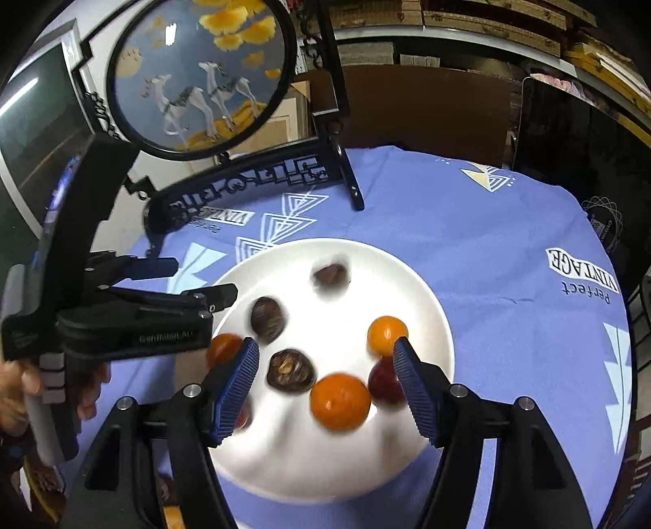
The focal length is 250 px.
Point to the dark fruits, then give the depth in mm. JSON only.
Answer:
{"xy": [267, 318], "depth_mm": 222}

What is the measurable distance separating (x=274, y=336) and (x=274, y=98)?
0.305 meters

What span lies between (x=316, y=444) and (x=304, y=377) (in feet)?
0.198

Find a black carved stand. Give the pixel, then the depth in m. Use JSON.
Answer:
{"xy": [342, 165], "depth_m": 0.338}

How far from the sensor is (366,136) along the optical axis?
937 mm

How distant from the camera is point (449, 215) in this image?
0.312m

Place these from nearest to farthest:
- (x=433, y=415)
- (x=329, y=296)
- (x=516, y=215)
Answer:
(x=433, y=415), (x=329, y=296), (x=516, y=215)

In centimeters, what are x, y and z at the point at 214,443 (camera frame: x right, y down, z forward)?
(-3.6, 5.4, 6.1)

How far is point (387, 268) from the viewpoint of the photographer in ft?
0.807

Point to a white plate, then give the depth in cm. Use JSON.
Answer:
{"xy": [366, 460], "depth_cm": 15.1}

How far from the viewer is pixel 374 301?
24.7cm

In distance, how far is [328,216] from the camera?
35.7cm

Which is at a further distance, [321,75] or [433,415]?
[321,75]

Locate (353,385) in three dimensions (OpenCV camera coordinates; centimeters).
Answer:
(1.9, 7.6, 16.5)

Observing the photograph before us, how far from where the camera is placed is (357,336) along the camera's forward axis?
228mm

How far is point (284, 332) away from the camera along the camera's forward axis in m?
0.245

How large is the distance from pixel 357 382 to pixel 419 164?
39.6cm

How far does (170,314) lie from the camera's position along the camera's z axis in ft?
0.343

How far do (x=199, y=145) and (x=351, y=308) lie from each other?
32.8 cm

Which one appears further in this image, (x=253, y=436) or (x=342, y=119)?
(x=342, y=119)
